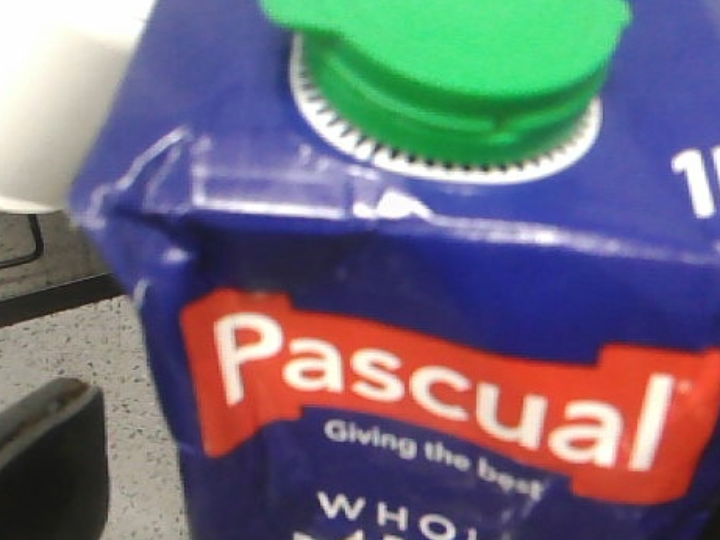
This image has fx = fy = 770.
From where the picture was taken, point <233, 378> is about 0.071 meters away.
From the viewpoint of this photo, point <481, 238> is 0.059 meters away.
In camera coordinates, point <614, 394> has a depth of 0.065 meters.
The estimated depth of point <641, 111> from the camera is 0.065 meters.
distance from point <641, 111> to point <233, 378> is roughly 0.043 meters
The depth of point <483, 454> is 0.073 meters.
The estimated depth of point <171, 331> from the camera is 0.067 meters.
